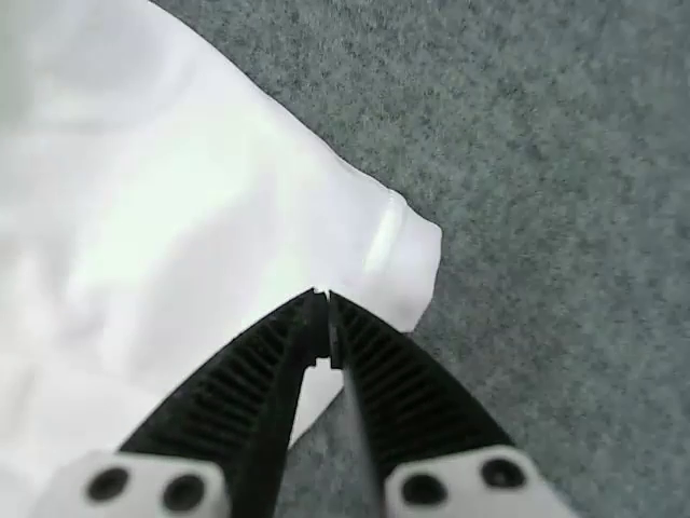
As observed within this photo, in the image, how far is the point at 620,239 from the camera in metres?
0.258

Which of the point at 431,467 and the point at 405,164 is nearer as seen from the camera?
the point at 431,467

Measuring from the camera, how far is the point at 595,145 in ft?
0.818

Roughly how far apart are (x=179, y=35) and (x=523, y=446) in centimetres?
23.9

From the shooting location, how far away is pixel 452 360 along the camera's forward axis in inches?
8.94

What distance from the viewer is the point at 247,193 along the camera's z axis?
19.6 cm

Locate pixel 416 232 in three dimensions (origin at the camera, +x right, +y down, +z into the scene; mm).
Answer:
(35, -9, 218)

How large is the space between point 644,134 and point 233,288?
0.227 meters

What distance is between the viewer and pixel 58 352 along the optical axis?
0.580ft

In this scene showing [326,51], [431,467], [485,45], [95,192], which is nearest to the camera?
[431,467]

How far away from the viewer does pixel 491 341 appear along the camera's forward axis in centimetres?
23.4

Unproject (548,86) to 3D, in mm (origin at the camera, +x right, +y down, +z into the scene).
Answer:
(101, -80, 238)

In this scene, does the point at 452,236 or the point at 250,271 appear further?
the point at 452,236

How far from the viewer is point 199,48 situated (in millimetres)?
189

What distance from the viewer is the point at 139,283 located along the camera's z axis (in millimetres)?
184

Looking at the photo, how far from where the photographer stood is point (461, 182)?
22.5 centimetres

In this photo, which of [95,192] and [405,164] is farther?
[405,164]

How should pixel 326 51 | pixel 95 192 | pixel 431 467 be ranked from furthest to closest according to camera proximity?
1. pixel 326 51
2. pixel 95 192
3. pixel 431 467

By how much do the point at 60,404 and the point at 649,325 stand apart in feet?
0.933

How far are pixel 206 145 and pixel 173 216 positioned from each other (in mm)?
30

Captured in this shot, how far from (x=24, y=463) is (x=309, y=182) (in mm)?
148

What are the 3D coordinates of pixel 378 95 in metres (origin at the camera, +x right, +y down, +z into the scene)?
(0.017, -0.068, 0.211)

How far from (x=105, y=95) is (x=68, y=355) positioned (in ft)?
0.312
